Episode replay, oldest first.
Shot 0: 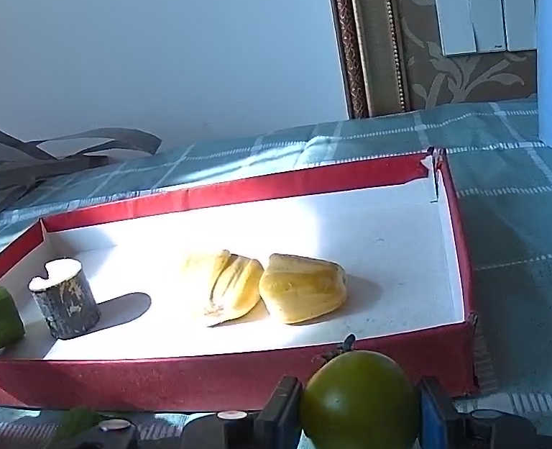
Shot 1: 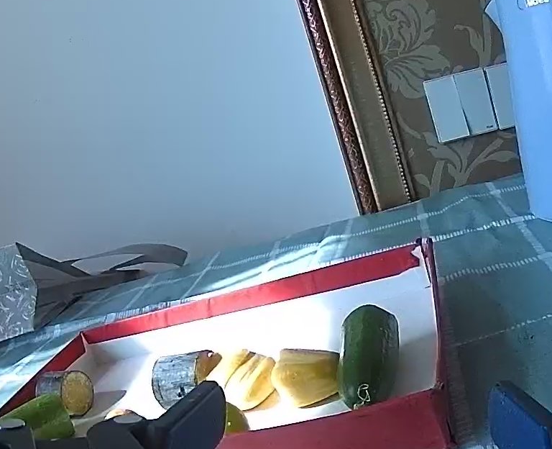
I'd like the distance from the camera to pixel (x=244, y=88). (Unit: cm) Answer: 78.6 centimetres
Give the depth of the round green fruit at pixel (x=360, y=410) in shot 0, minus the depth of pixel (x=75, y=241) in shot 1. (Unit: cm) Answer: -80.3 centimetres
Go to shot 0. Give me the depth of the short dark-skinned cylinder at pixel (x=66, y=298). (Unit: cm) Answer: 28.3 centimetres
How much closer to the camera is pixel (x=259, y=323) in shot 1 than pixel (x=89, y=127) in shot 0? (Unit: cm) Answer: 42.1 centimetres
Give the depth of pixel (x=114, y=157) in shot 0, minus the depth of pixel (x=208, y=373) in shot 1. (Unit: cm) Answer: 36.6 centimetres
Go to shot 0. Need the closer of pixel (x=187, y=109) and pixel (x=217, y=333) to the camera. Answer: Pixel (x=217, y=333)
